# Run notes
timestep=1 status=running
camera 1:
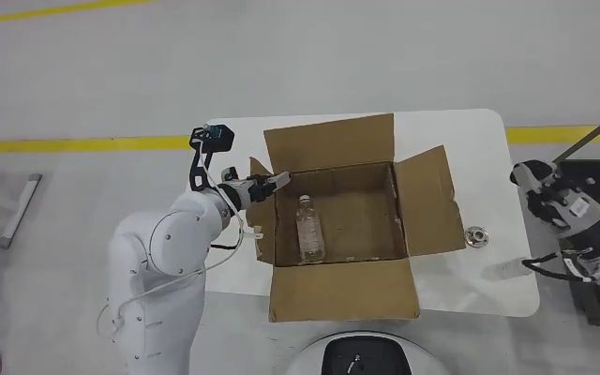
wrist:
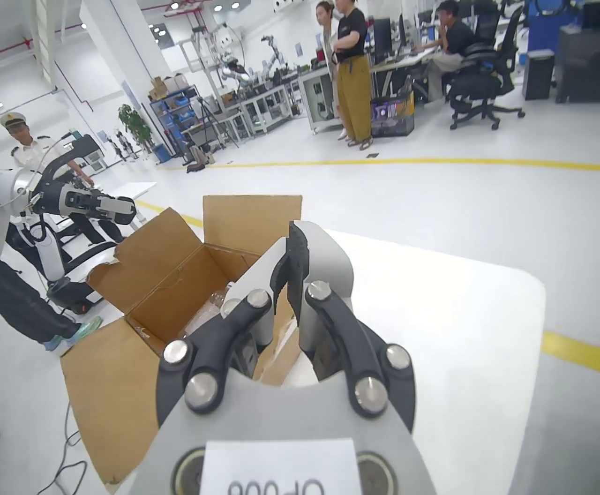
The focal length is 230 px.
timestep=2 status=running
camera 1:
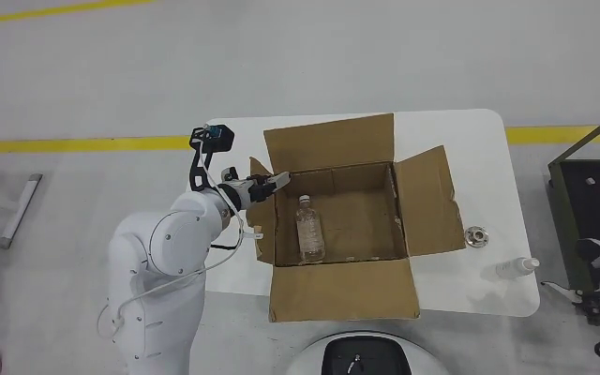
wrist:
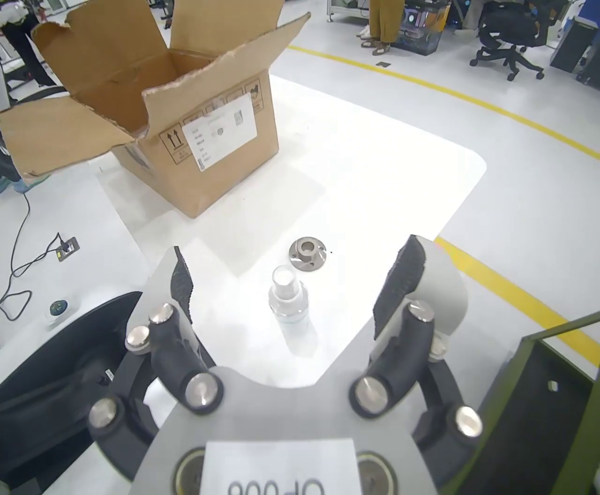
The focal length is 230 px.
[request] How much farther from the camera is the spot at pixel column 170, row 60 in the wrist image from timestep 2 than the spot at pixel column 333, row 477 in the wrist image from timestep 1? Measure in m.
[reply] 0.439 m
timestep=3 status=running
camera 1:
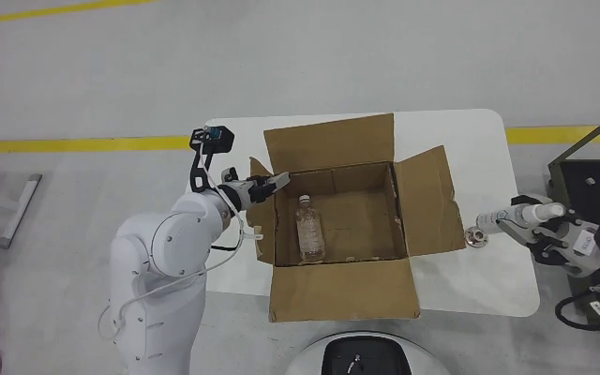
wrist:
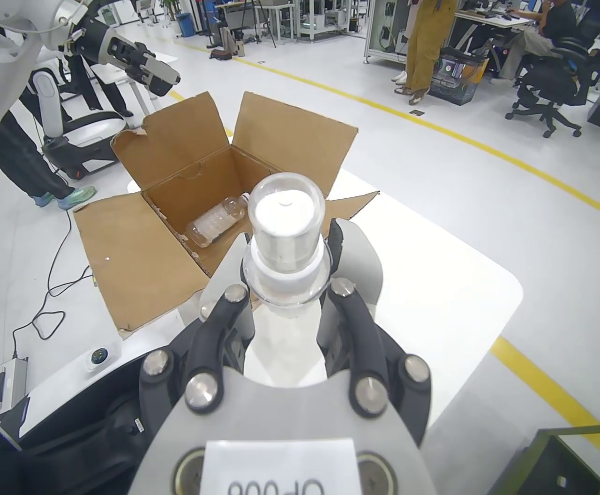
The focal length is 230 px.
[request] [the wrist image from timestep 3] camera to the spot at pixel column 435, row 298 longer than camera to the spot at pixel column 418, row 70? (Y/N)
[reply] N
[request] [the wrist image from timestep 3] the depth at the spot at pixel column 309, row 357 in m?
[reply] About 0.390 m
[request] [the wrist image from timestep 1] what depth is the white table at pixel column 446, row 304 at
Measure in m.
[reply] About 0.409 m
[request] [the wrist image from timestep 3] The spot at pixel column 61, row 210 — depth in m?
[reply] About 1.657 m
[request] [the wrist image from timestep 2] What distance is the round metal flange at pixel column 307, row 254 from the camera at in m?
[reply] About 0.318 m
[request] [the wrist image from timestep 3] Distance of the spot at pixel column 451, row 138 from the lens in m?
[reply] About 1.874 m
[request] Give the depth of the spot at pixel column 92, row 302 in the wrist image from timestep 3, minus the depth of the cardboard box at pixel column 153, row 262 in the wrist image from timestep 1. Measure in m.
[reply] 0.680 m
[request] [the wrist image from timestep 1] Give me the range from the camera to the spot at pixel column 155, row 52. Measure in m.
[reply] About 4.596 m
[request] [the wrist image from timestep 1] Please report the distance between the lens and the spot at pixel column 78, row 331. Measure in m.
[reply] About 1.690 m
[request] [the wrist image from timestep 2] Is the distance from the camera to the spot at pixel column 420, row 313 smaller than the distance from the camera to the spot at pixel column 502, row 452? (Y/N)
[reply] Y
